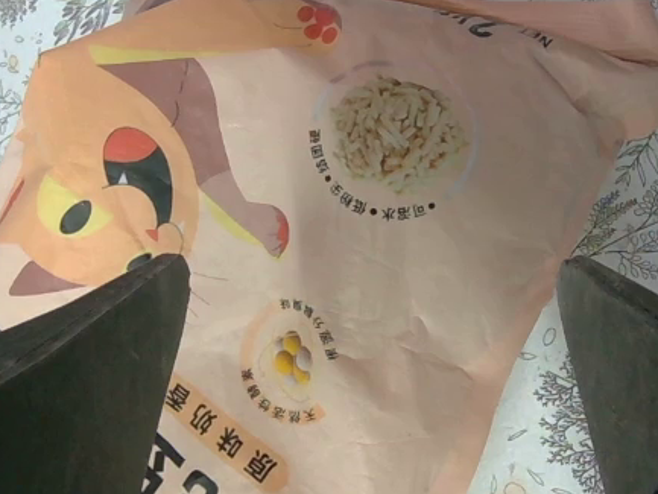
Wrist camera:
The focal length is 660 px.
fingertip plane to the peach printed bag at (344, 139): 5.4cm
